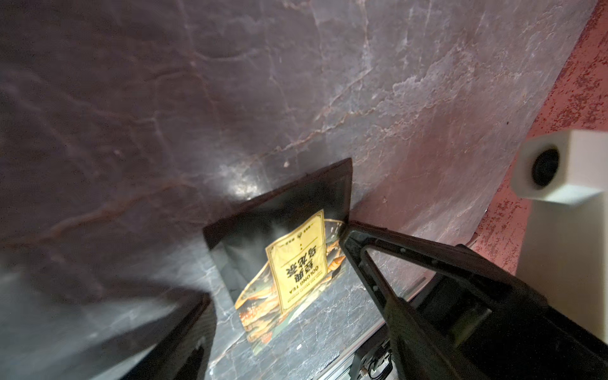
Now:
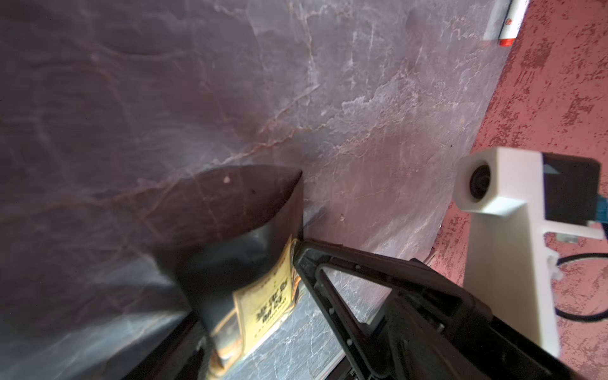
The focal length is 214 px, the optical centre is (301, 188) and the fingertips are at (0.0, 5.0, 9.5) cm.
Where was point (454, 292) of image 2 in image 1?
[505, 280]
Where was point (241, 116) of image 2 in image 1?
[300, 105]
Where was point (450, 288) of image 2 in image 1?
[500, 276]
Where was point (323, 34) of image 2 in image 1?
[379, 15]
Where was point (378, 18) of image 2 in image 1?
out of view
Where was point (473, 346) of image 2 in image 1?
[522, 333]
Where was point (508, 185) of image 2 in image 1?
[580, 171]
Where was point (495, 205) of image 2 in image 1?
[562, 193]
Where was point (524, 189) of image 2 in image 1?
[600, 177]
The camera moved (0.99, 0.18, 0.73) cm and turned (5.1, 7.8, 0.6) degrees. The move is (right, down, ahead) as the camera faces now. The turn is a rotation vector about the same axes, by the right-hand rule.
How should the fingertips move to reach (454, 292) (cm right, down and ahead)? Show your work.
Match in image 1: (505, 280)
Lens distortion: small
With the camera's turn undone = (505, 280) rotated by (-5.1, -7.8, -0.6) degrees = (463, 290)
Disparity in x = 463 - 454 = 9 px, too small to triangulate
Depth ~ 9.6 cm
Right of the camera ~ 6.9 cm
Down from the camera ~ 4.4 cm
Offset = (right, down, depth) - fingertips = (6.9, 4.4, 9.6) - (0.0, 5.0, 9.5) = (6.9, -0.6, 0.1) cm
Between the fingers? no
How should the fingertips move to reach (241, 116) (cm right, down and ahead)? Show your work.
Match in image 1: (300, 105)
Lens distortion: small
With the camera's turn undone = (300, 105) rotated by (-5.1, -7.8, -0.6) degrees = (270, 126)
Disparity in x = 270 - 241 = 29 px
Pixels from centre = 270 - 301 = -31 px
Depth = (focal length * move right - pixels from centre * move ahead) / disparity = (214 * 0.99 - (-31) * 0.73) / 29 = (211.86 - (-22.63)) / 29 = 234.49 / 29 = 8.1 cm
Right of the camera = (x - centre x) * depth / focal length = (241 - 301) * 8.1 / 214 = -2.3 cm
Down from the camera = (y - centre y) * depth / focal length = (116 - 188) * 8.1 / 214 = -2.7 cm
Offset = (right, down, depth) - fingertips = (-2.3, -2.7, 8.1) - (0.0, 5.0, 9.5) = (-2.3, -7.7, -1.4) cm
Between the fingers? no
